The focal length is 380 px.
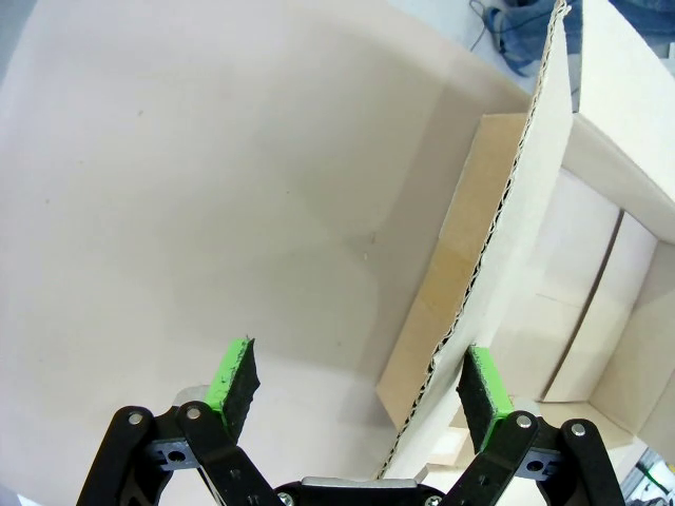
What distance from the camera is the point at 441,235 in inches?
11.69

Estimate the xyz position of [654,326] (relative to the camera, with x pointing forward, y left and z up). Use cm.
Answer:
(35.7, -39.8, -8.5)

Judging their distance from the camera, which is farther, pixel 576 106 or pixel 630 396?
pixel 630 396

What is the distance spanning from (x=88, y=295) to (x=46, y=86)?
0.523 ft

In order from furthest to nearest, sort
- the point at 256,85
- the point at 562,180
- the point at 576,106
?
the point at 562,180, the point at 256,85, the point at 576,106

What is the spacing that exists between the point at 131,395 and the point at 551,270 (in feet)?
1.315

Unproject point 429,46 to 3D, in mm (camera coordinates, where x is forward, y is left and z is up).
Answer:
(257, -70, 162)

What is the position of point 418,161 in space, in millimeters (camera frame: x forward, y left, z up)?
(280, -61, 73)

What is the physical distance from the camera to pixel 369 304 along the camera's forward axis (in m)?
0.301

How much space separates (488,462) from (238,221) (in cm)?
22.1

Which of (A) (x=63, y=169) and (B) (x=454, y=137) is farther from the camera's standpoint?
(B) (x=454, y=137)

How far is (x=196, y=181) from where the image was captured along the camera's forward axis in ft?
0.804

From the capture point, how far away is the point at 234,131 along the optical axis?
0.796 ft

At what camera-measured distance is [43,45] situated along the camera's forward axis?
0.608ft

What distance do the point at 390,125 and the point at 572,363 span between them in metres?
0.345

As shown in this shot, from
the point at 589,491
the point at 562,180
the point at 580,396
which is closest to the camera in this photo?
the point at 589,491

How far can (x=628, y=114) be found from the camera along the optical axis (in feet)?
0.640

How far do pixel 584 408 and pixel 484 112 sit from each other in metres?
0.397

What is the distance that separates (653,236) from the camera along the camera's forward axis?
374 mm

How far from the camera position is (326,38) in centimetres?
23.9

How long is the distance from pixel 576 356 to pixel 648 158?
0.866 ft

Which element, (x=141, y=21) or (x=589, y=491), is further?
(x=141, y=21)

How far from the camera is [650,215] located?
304mm
